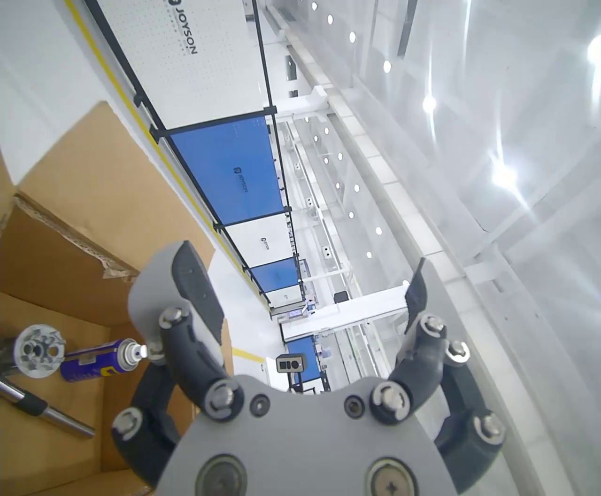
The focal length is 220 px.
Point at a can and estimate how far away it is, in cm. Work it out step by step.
Pixel: (93, 363)
Edges: (100, 345), (106, 376)
Size in pixels = √((106 − 100)² + (376 − 345)²) = 32 px
True size ≈ 4.1 cm
Depth = focal length × true size / size in pixels = 220 × 4.1 / 32 = 28.2 cm
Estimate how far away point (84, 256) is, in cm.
21.5
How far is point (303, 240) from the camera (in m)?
7.522
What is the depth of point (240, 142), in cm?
225.3
